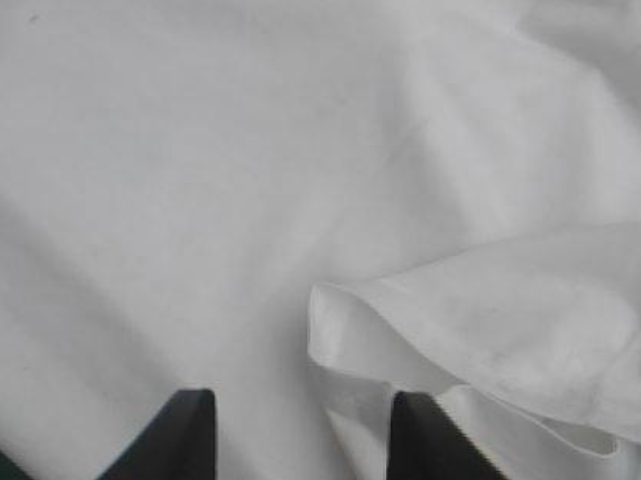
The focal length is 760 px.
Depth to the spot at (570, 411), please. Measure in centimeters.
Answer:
Approximately 30.0 cm
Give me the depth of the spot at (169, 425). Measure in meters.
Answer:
Approximately 0.103 m
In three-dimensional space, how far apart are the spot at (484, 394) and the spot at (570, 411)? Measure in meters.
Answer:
Approximately 0.034 m
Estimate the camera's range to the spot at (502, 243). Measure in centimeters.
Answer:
Approximately 31.9 cm
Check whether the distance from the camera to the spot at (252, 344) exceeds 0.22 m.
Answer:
Yes
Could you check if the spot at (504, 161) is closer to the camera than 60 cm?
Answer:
Yes
